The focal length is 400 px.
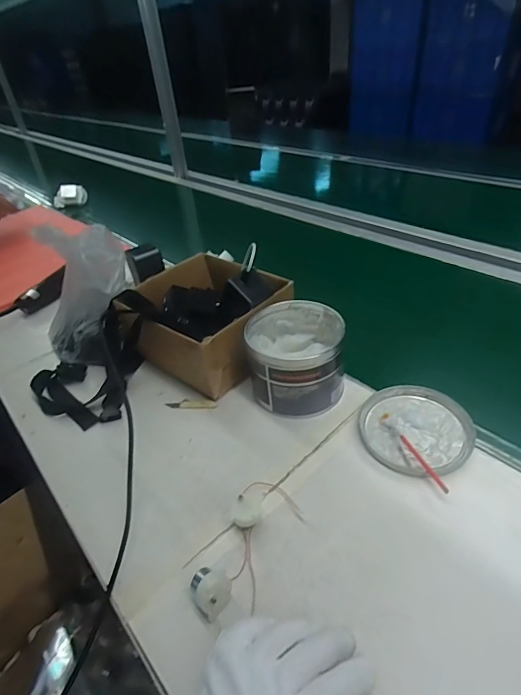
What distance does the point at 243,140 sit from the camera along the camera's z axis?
80.66 inches

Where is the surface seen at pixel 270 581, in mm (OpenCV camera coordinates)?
(9, 217, 374)

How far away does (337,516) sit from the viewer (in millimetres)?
412

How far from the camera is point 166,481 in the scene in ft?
1.53

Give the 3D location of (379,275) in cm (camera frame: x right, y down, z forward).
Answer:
(27.2, -16.5, 91.4)

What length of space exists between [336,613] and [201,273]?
526 millimetres

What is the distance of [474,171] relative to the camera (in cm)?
239.9

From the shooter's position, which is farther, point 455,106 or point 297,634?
point 455,106

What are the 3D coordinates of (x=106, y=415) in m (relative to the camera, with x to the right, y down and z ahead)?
(-0.213, 0.094, 0.557)

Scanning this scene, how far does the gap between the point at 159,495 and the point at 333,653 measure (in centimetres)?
24.0

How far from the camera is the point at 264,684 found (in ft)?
0.90

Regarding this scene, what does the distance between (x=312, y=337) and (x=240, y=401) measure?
0.14m

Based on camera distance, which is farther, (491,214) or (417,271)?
(491,214)

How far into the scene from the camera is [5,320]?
2.485ft

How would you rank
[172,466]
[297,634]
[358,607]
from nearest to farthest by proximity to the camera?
[297,634]
[358,607]
[172,466]

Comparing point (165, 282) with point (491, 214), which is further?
point (491, 214)

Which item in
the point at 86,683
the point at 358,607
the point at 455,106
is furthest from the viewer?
the point at 455,106

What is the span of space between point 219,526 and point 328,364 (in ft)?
0.73

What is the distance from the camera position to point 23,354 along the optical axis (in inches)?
27.58

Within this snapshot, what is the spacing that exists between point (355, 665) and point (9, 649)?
610 mm

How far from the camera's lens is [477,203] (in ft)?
8.00

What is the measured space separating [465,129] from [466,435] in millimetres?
2542

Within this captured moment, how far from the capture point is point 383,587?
0.35 metres
